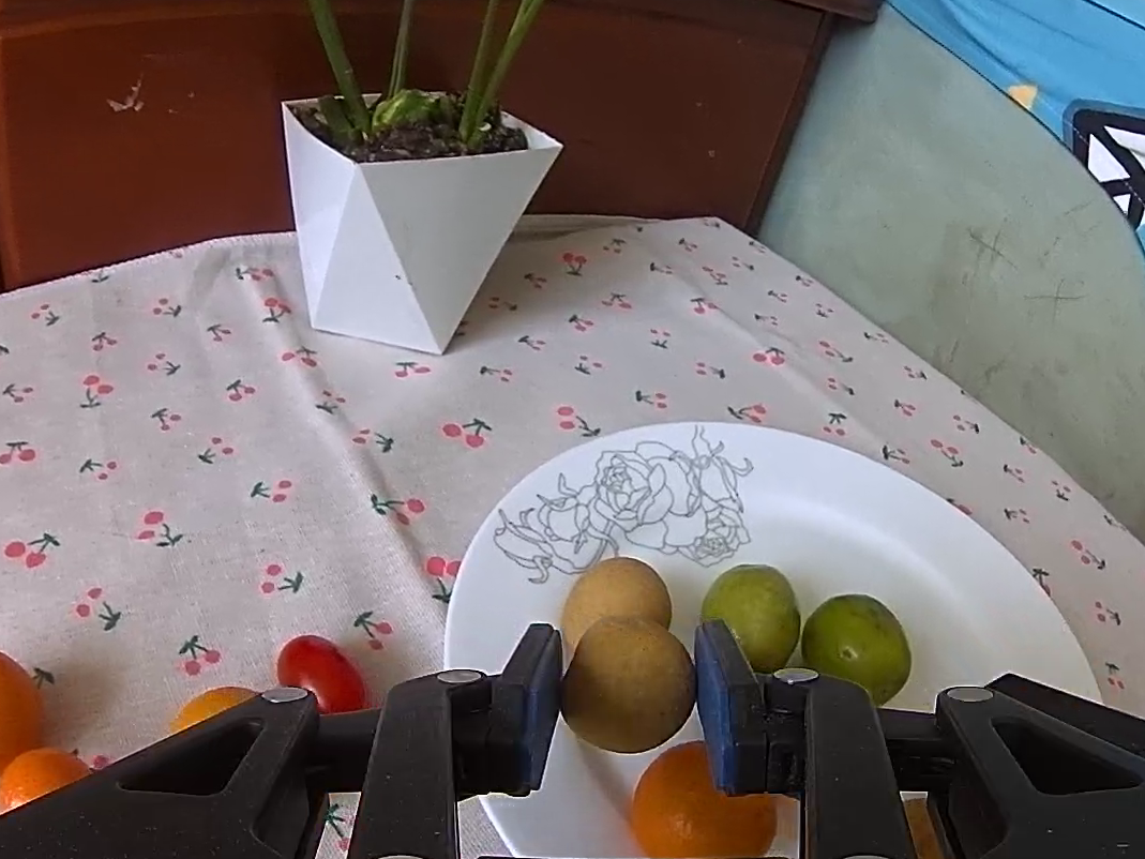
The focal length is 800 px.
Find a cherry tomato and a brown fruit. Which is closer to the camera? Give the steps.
Cherry tomato: at (314, 664), depth ≈ 17.2 cm
Brown fruit: at (630, 674), depth ≈ 13.0 cm
Compare the depths: 13.0 < 17.2
Closer to the camera: brown fruit
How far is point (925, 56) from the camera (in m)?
0.398
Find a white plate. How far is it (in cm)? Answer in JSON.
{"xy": [695, 500], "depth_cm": 26.2}
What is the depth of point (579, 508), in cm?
24.0
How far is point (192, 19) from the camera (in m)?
0.238
